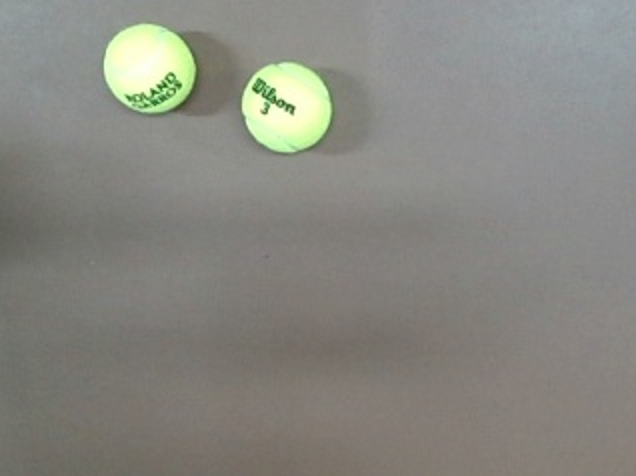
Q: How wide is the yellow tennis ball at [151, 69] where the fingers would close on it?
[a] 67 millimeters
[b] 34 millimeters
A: [a]
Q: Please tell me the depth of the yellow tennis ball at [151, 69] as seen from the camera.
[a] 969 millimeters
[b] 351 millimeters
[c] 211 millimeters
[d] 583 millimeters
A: [d]
